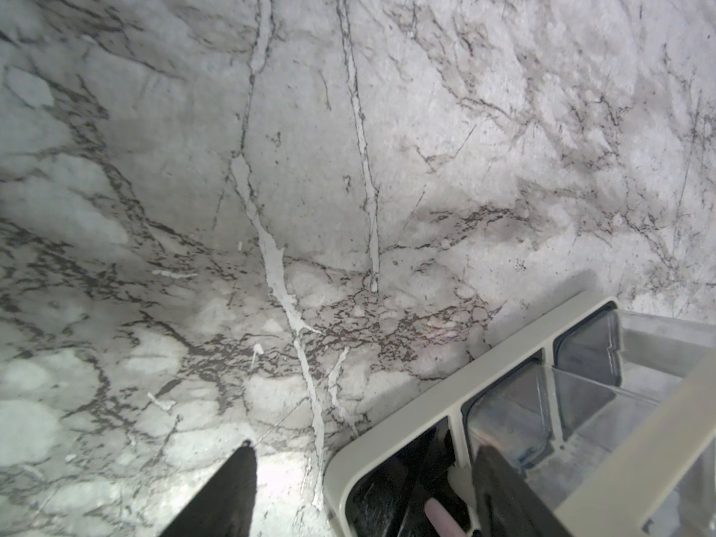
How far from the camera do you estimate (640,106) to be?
9.66 inches

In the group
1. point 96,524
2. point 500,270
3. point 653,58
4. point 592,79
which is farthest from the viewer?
point 653,58

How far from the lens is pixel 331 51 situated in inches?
5.47

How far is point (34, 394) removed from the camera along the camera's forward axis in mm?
105

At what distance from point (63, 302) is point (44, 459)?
50mm

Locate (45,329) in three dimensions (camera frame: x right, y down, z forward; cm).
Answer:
(-10.0, 1.8, 10.5)

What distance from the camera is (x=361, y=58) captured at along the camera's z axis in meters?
0.145

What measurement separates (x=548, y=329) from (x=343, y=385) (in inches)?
5.16

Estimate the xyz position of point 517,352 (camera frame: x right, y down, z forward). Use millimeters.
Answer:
(92, 45, 188)

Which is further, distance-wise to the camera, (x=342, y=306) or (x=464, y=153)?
(x=464, y=153)

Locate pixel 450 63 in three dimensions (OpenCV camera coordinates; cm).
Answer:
(4.6, -9.6, 16.6)

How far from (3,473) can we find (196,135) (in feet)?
0.392

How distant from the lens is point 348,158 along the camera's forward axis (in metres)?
0.146

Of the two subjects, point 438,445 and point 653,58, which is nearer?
point 438,445

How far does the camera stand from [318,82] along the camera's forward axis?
0.137 m

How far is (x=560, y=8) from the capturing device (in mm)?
197

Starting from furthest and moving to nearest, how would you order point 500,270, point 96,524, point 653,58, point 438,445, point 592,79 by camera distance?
point 653,58 → point 592,79 → point 500,270 → point 438,445 → point 96,524

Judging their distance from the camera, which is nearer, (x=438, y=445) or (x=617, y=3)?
(x=438, y=445)

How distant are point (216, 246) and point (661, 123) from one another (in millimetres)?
338

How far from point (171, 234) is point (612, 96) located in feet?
0.930

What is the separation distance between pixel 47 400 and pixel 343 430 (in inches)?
4.43

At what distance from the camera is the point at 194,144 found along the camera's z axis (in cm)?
11.9

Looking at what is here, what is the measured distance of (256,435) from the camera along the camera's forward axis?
0.139 m
